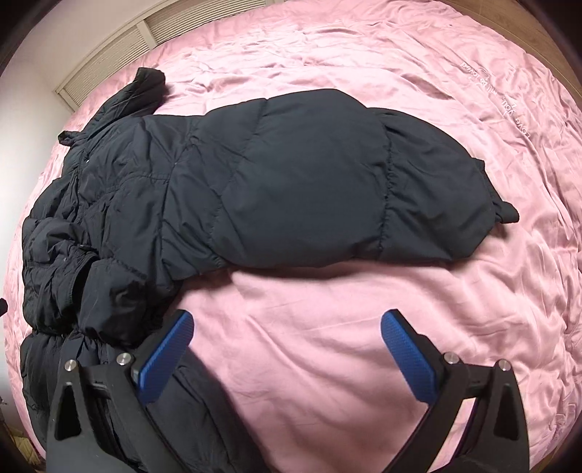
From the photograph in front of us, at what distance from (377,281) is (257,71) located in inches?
15.43

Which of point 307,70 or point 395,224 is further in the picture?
point 307,70

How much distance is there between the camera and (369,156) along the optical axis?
14.9cm

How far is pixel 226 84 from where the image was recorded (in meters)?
0.316

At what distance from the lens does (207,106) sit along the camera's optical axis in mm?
307

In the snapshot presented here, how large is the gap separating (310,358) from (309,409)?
46 mm

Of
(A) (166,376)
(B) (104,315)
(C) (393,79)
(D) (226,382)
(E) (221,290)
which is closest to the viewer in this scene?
(A) (166,376)

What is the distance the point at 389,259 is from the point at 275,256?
0.088 m

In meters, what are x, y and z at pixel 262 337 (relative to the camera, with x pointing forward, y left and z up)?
(0.177, 0.021, -0.079)

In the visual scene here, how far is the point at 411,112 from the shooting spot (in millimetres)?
222

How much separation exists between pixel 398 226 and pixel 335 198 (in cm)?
5.0

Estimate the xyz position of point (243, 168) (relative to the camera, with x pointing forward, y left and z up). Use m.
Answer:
(0.187, 0.039, 0.067)

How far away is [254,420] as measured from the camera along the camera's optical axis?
146 mm

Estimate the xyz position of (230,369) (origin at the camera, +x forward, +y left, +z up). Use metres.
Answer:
(0.168, 0.050, -0.108)

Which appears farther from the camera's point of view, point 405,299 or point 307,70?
point 307,70

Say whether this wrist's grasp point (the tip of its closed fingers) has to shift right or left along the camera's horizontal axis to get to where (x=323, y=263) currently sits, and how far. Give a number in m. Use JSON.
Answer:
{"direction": "right", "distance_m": 0.026}

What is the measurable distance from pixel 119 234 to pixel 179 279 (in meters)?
0.089

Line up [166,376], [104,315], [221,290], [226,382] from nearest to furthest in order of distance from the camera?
1. [166,376]
2. [104,315]
3. [226,382]
4. [221,290]

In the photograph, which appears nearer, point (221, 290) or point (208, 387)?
point (208, 387)

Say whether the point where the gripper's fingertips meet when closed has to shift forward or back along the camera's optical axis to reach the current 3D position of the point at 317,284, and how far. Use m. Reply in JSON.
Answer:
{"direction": "forward", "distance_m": 0.047}

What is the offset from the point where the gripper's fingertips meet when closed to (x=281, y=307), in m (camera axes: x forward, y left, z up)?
(0.049, 0.006, -0.015)

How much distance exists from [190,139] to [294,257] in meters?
0.189

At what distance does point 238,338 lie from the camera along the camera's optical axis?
18.0cm

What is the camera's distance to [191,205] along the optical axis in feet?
0.614

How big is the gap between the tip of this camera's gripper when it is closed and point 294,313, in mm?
48

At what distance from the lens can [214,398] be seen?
0.138m

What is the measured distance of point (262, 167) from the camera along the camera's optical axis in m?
0.180
